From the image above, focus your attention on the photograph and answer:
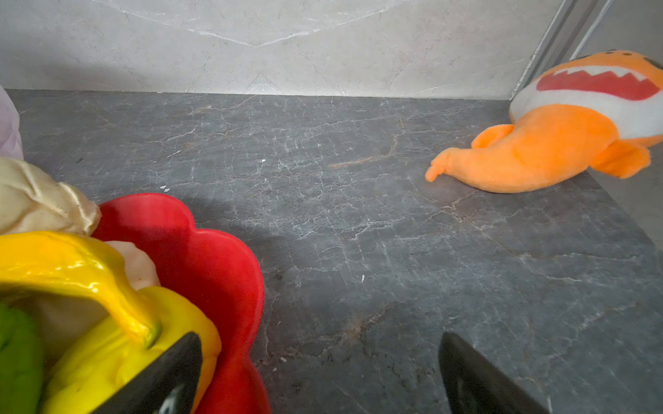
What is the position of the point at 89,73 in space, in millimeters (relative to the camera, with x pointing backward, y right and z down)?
(-406, -416, -214)

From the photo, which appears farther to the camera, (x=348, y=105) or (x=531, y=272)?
(x=348, y=105)

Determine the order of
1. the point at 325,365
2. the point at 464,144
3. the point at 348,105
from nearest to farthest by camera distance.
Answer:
the point at 325,365
the point at 464,144
the point at 348,105

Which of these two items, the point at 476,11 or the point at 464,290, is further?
the point at 476,11

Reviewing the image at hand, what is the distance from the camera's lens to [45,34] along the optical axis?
367 mm

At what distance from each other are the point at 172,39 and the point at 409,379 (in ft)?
1.654

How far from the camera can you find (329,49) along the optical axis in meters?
0.374

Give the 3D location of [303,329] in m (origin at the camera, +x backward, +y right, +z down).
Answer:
(-0.172, -0.020, 0.081)

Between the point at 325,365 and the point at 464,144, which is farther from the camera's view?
the point at 464,144

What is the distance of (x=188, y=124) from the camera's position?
1.102 feet

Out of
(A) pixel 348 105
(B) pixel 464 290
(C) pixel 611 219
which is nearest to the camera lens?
(B) pixel 464 290

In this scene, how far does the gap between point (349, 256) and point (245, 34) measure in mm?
354

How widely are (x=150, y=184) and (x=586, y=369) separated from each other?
39.4 centimetres

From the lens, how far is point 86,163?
28.2cm

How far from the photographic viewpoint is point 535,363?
162 mm

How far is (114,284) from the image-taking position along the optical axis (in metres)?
0.104

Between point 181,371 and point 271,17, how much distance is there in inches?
16.15

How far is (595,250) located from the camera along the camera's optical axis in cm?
21.7

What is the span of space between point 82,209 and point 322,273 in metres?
0.166

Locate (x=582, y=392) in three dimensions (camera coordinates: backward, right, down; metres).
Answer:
(-0.153, 0.154, 0.106)

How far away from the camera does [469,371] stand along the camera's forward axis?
7.5 centimetres

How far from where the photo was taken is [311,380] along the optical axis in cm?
15.4

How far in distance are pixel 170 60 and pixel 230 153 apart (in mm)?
234
